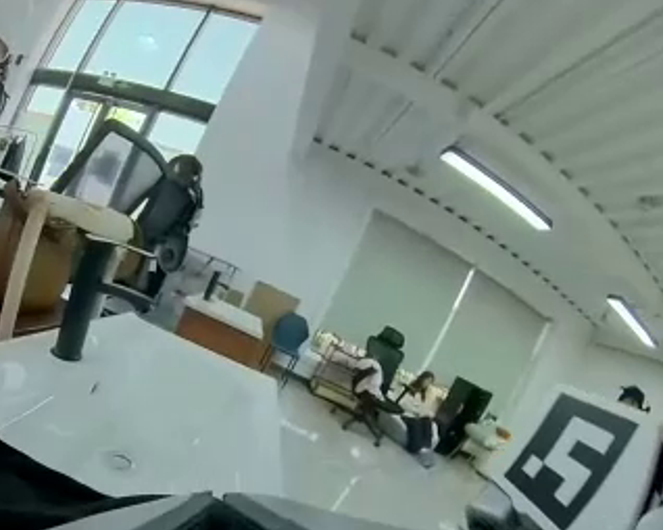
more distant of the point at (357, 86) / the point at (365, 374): The point at (365, 374).
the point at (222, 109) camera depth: 3.93 metres.
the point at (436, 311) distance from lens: 4.68 metres.
